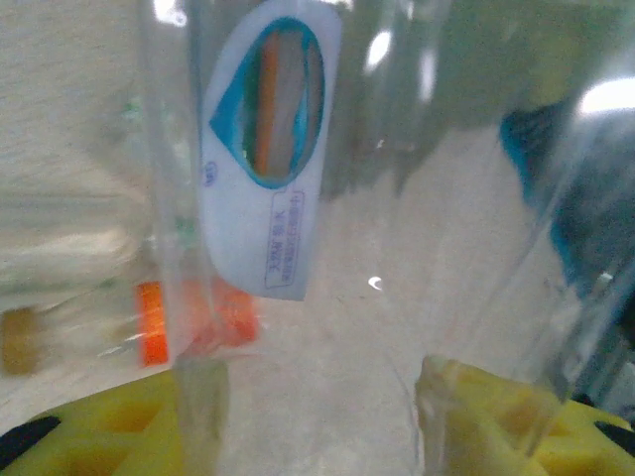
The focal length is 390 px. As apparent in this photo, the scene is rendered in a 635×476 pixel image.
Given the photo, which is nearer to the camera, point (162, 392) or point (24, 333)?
point (162, 392)

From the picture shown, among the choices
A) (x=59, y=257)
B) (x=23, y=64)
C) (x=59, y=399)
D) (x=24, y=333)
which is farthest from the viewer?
(x=23, y=64)

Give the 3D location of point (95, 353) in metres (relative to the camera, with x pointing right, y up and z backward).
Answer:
(-0.155, -0.081, -0.267)

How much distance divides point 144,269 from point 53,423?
0.797ft

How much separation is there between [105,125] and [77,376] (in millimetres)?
200

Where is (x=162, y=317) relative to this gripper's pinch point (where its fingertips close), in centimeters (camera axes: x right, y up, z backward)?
(-9.9, -1.7, -15.0)

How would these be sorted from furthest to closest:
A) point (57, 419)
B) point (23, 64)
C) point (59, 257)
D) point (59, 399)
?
point (23, 64)
point (59, 257)
point (59, 399)
point (57, 419)

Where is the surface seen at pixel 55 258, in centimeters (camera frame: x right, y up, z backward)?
(-18.7, -1.5, -27.3)

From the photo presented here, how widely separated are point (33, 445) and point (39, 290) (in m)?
0.256

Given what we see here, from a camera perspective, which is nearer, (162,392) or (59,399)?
(162,392)

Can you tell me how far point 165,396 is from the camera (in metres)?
0.071

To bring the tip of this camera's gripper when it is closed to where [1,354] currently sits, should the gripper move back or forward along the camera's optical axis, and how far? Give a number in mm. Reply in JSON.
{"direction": "forward", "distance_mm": 119}

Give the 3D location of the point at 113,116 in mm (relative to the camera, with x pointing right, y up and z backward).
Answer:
(-175, 104, -330)

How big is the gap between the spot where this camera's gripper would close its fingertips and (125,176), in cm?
28.9

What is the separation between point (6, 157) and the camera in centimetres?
27.8

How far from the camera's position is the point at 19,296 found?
10.05 inches

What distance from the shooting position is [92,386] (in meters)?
0.260

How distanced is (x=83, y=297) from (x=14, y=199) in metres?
0.085

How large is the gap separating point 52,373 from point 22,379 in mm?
15

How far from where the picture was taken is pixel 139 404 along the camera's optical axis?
0.231 feet

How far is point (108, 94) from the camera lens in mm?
333

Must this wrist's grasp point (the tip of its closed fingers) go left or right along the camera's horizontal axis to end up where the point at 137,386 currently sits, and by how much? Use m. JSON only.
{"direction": "left", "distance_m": 0.036}

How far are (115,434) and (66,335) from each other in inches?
9.86

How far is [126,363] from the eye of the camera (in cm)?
27.5

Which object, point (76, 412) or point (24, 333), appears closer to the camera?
point (76, 412)

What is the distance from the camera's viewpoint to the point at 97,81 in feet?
1.090

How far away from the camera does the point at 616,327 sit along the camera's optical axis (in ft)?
2.247
